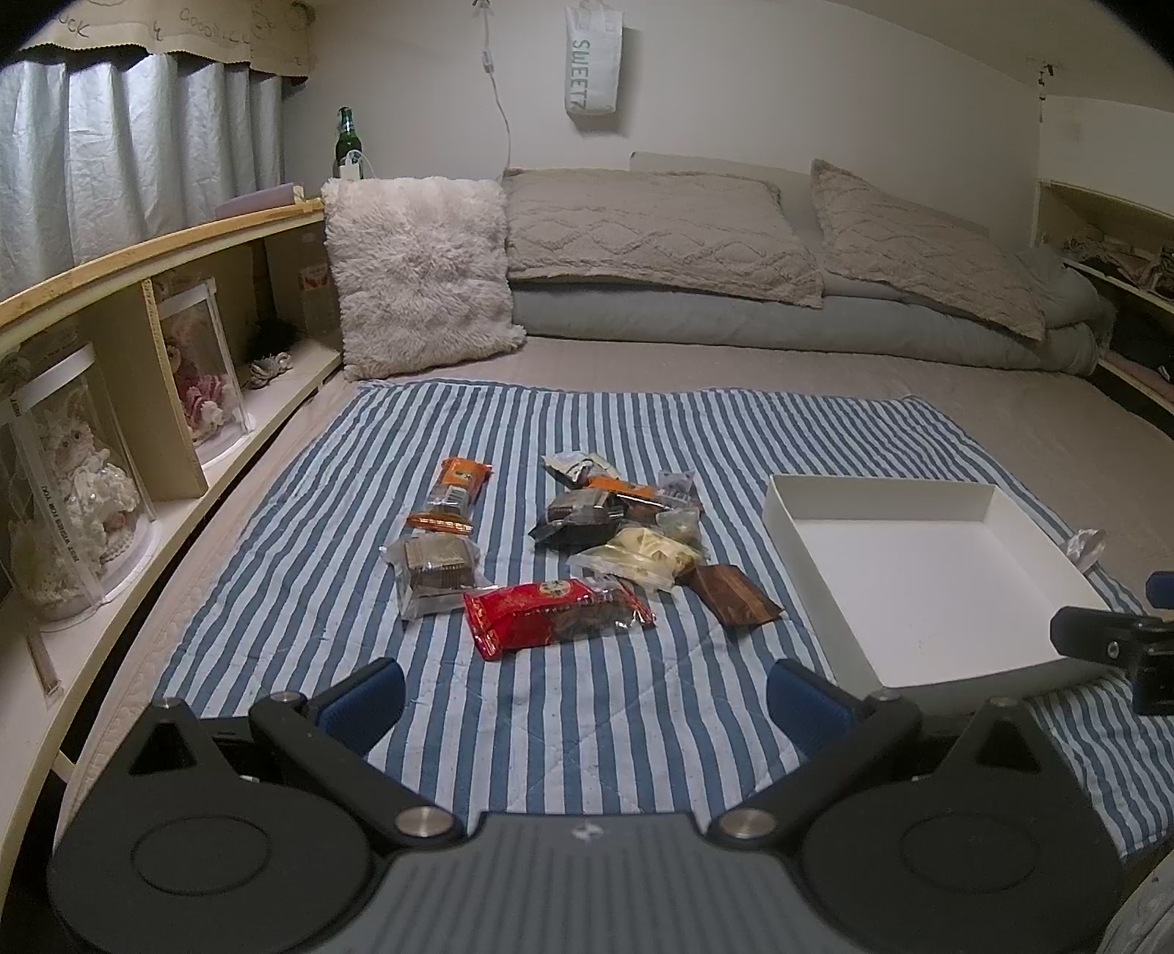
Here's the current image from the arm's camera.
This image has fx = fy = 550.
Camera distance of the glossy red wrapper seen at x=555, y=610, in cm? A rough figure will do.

About 40 centimeters

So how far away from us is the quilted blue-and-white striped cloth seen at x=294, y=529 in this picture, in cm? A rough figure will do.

About 47 centimeters

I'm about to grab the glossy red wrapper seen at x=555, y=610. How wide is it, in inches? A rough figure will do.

About 2 inches

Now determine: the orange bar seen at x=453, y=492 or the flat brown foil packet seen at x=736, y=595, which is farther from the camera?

The orange bar

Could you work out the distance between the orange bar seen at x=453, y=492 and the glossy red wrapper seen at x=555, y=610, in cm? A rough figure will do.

About 19 centimeters

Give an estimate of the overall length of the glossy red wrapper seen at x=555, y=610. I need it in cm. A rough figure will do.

About 13 centimeters

